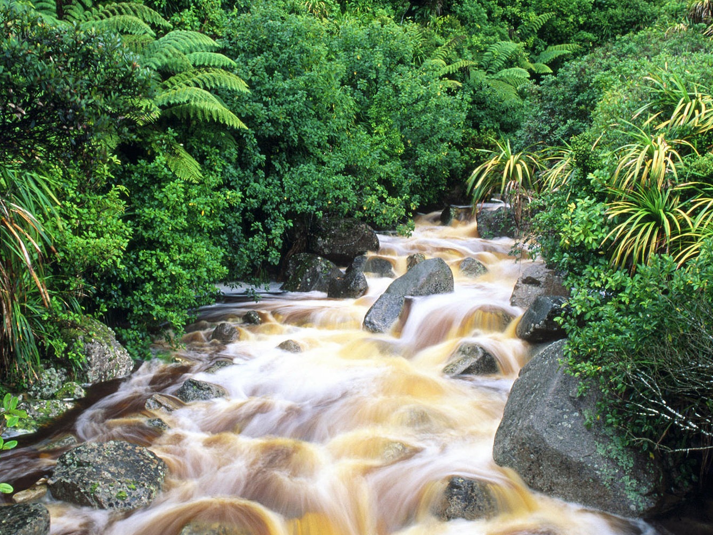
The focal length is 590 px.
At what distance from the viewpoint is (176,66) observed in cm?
791

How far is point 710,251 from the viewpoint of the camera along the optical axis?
414cm

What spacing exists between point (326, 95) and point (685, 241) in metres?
6.22

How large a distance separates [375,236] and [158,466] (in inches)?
275

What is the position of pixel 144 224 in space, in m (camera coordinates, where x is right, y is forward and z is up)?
(-2.59, 7.25, 0.53)

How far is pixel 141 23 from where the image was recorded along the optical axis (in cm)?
782

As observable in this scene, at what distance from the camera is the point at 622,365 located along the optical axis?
4.30 meters

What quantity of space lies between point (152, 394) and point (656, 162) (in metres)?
5.56

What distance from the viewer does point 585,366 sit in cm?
449

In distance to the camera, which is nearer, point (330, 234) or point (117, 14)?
point (117, 14)

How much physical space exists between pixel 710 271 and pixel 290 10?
967 cm

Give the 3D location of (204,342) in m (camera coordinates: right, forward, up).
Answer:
(-2.06, 8.01, -1.01)

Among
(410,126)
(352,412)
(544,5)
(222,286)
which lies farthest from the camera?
(544,5)

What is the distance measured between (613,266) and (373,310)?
3.85m

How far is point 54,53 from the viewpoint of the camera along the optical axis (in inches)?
163

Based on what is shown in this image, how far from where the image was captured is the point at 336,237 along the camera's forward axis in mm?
10719

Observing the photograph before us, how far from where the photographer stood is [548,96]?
1218 centimetres

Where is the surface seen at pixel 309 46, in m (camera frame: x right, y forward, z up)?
(-0.74, 9.54, 3.52)

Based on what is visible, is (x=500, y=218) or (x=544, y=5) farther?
(x=544, y=5)

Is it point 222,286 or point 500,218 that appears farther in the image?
point 500,218

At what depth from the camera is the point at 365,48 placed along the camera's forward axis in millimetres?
11899

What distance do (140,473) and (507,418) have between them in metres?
3.15

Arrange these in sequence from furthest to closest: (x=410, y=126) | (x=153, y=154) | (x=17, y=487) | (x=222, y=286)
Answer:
(x=410, y=126) → (x=222, y=286) → (x=153, y=154) → (x=17, y=487)
